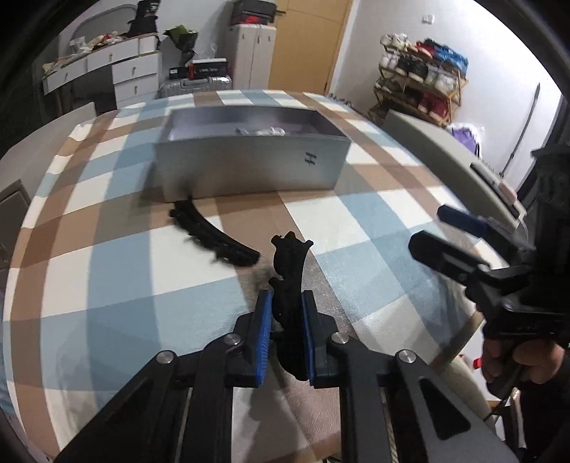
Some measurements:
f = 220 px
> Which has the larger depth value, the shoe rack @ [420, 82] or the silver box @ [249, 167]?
the shoe rack
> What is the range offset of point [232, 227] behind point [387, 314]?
2.9 centimeters
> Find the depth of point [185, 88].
98.5 centimeters
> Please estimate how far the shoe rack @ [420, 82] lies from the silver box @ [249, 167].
153.7 centimeters
